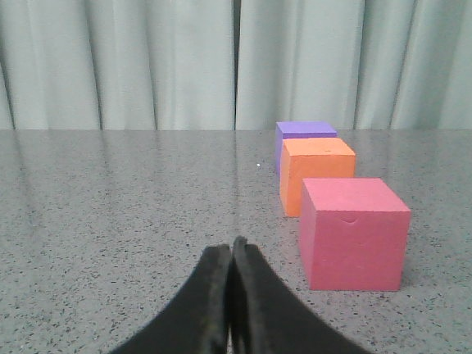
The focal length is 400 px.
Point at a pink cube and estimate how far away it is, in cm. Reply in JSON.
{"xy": [354, 219], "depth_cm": 25.4}
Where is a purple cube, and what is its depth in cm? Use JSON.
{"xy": [287, 129], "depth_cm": 46.8}
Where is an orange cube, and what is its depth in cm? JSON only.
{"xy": [310, 157], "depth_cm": 36.0}
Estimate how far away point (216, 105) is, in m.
0.71
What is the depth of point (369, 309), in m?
0.26
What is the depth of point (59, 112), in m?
0.71
